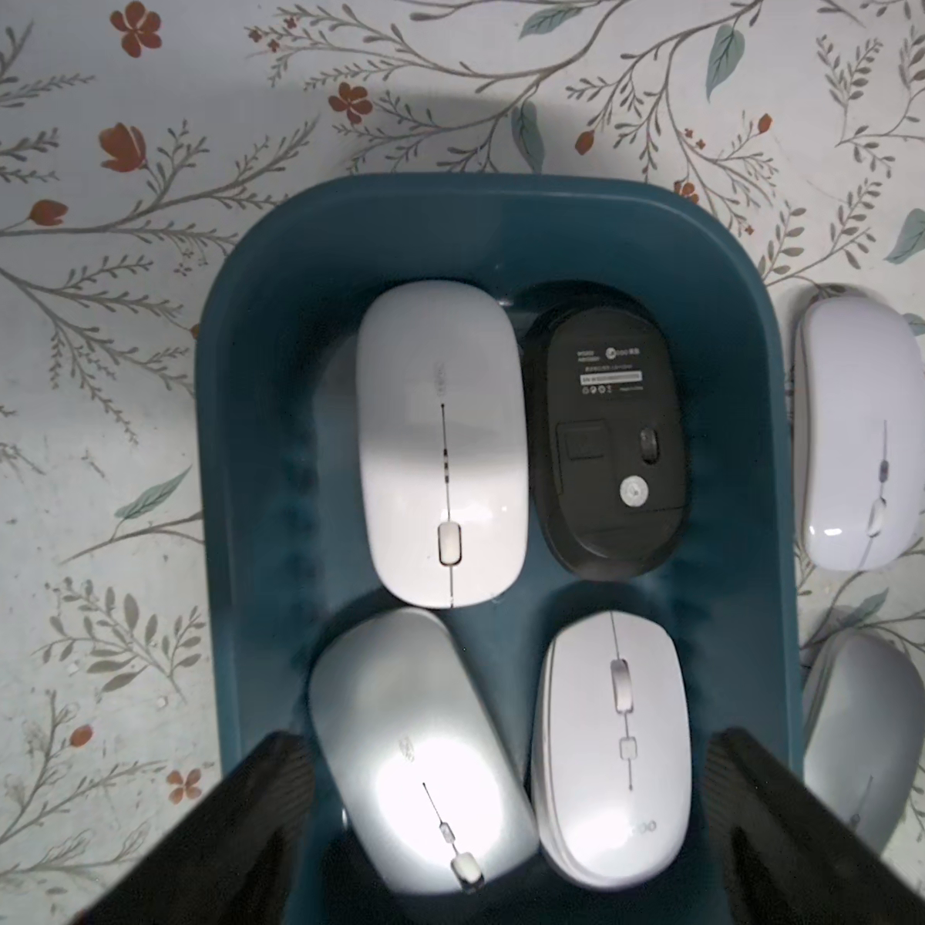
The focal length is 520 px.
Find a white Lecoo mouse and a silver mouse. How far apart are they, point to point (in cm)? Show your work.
White Lecoo mouse: pixel (613, 745), depth ≈ 18.5 cm
Silver mouse: pixel (417, 745), depth ≈ 17.6 cm
Offset across the image ≈ 6.9 cm
Depth offset = 18.5 − 17.6 = 0.9 cm
Total distance = √(offset across the image² + depth offset²) = √(6.9² + 0.9²) = 7.0 cm
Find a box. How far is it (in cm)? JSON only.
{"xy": [241, 401], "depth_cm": 13.9}
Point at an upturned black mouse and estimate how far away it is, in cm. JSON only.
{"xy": [610, 440], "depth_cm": 18.1}
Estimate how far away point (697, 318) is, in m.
0.179
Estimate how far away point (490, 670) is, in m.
0.204
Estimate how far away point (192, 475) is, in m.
0.186
